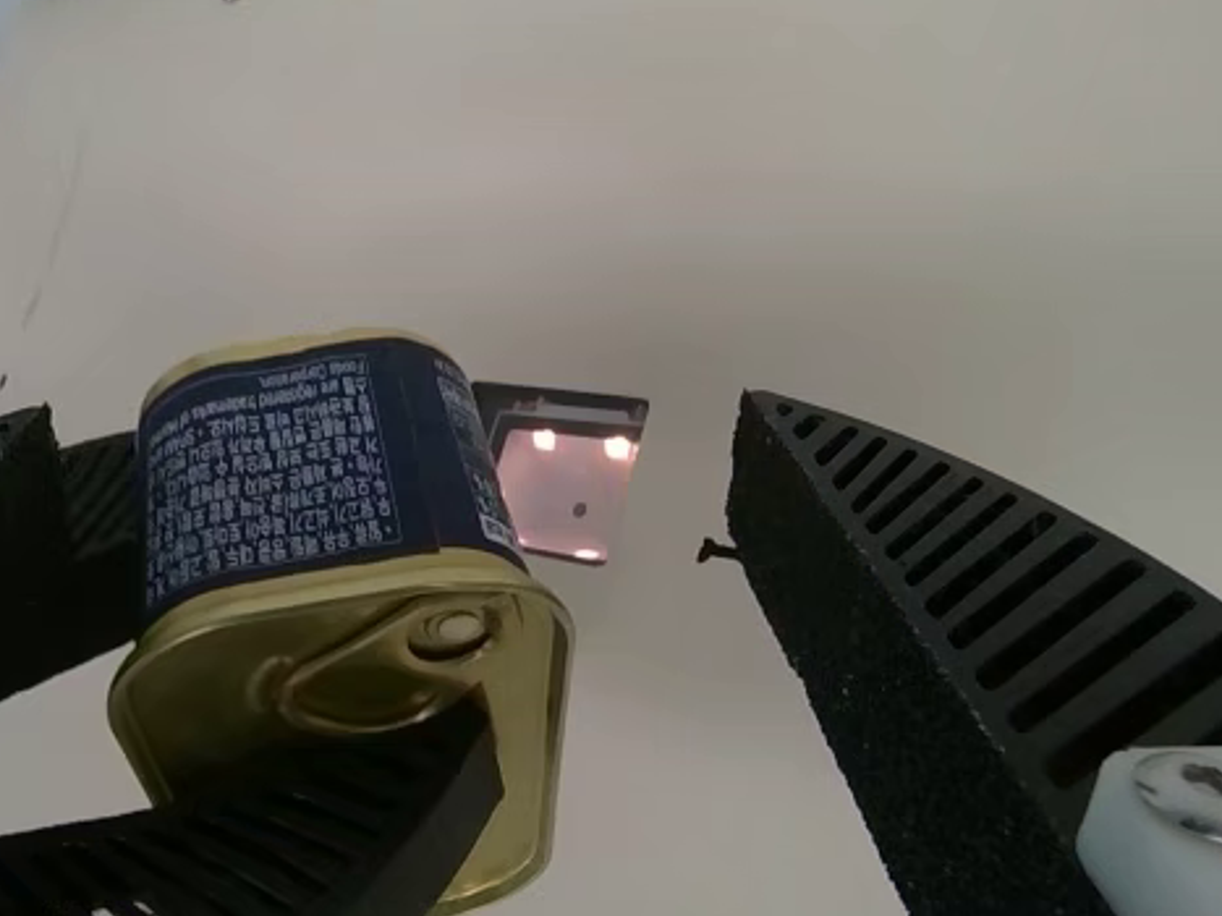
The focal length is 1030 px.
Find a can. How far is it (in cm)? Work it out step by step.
Location: (341, 584)
Endpoints: (144, 595), (571, 638)
Size in pixels = sqrt((571 - 144)^2 + (638 - 595)^2) = 429 px
Physical size ≈ 5.2 cm
Depth = focal length * physical size / size in pixels = 1030 * 5.2 / 429 = 12.5 cm
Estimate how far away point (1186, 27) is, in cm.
26.4
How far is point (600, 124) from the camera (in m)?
0.343
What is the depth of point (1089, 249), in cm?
25.5
